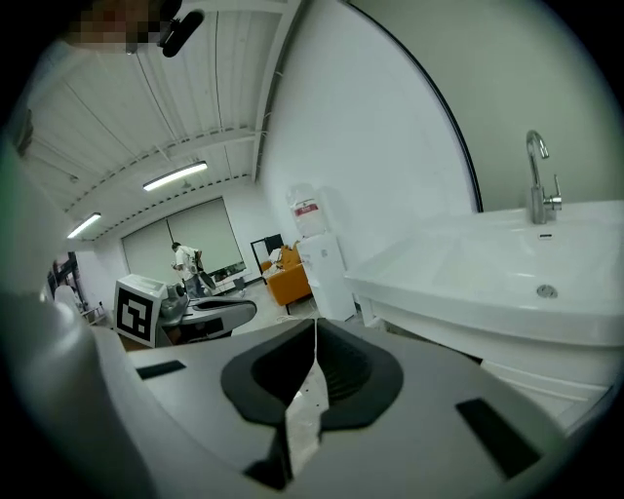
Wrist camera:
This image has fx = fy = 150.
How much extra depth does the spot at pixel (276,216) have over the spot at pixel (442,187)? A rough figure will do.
2.8m

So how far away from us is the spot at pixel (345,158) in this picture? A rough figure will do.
0.9m

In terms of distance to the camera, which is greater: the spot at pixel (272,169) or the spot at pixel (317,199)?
the spot at pixel (272,169)

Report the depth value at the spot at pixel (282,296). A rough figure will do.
1.8m

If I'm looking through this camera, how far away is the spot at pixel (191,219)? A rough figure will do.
3.4m

